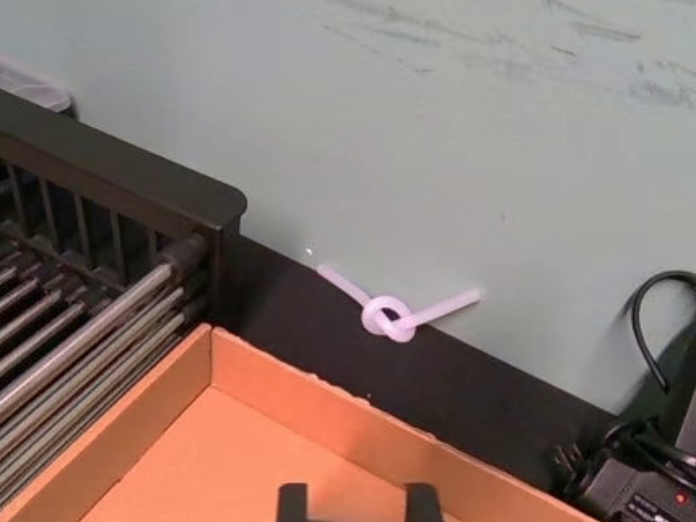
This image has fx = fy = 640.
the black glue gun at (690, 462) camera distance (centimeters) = 24
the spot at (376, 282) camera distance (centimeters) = 38
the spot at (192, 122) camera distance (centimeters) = 39
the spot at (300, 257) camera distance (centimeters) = 40
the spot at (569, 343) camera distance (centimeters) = 33
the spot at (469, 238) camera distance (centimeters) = 33
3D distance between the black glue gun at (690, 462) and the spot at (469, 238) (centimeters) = 14
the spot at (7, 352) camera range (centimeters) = 31
